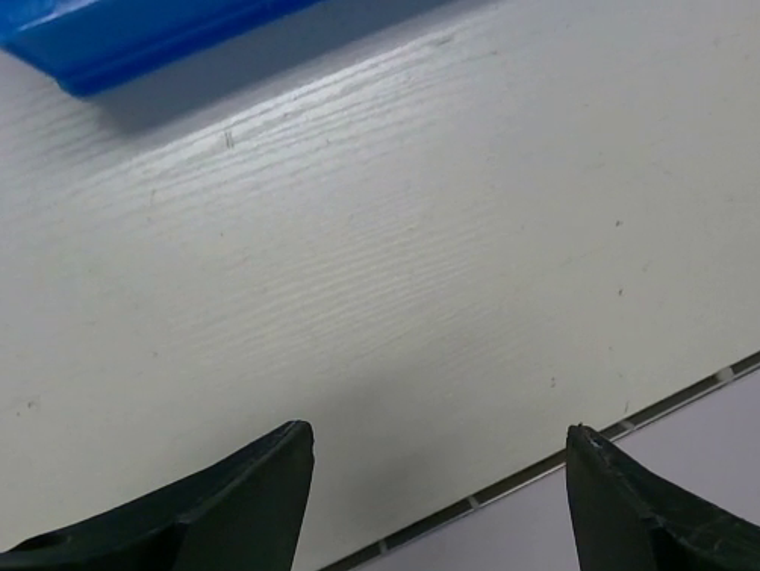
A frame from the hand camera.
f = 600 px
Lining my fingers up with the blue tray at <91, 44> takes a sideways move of 0.119m to the left.
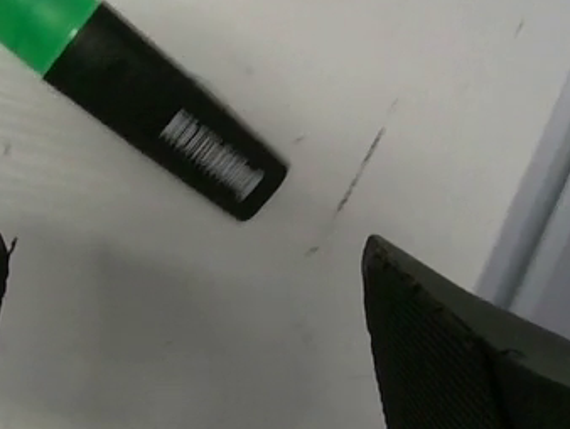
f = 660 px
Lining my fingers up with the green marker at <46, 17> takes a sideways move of 0.037m to the left.
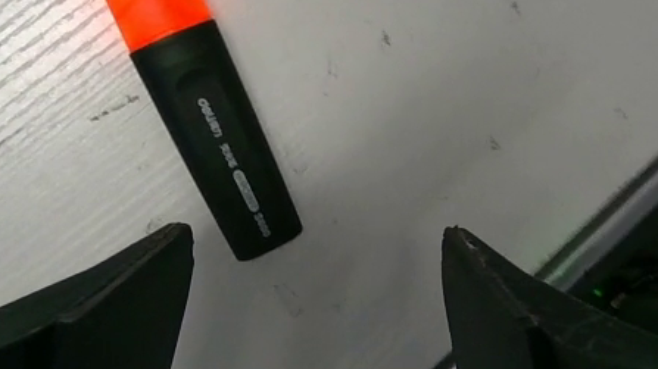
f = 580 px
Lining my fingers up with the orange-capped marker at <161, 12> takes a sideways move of 0.045m to the left.
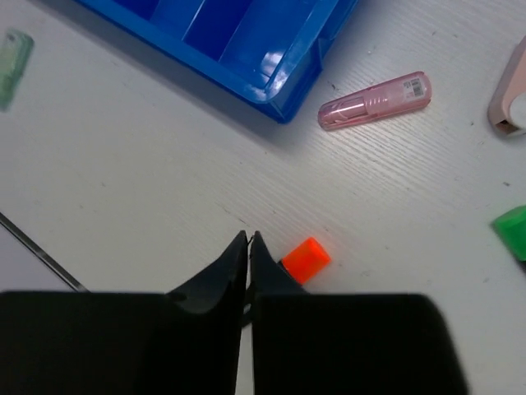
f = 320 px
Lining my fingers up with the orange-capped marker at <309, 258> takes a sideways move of 0.043m to the right.
